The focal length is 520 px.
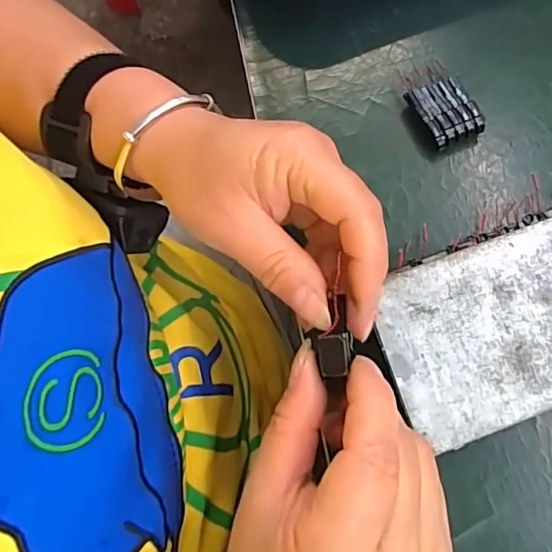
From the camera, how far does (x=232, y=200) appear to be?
0.207m

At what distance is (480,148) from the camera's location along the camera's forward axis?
0.930 ft

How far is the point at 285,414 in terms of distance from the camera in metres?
0.214

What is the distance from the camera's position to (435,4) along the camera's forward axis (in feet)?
0.996

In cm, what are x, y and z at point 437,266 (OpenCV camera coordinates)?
(8.1, -0.7, 25.1)

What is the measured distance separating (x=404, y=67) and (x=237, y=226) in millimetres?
167

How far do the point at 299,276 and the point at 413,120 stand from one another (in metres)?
0.143

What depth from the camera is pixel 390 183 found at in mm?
284

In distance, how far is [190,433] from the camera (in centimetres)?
30.9

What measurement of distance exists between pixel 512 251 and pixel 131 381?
0.622ft

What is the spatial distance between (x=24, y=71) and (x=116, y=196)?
79 mm

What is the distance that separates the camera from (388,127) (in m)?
0.292

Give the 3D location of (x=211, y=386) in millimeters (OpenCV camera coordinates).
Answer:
(-33, 57, 326)

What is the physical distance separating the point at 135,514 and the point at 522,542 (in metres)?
0.170

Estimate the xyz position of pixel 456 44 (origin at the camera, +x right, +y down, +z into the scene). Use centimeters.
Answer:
(11.5, -14.8, 29.7)

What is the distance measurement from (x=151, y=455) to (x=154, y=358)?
0.046m

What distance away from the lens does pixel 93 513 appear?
9.35 inches

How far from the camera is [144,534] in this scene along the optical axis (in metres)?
0.253
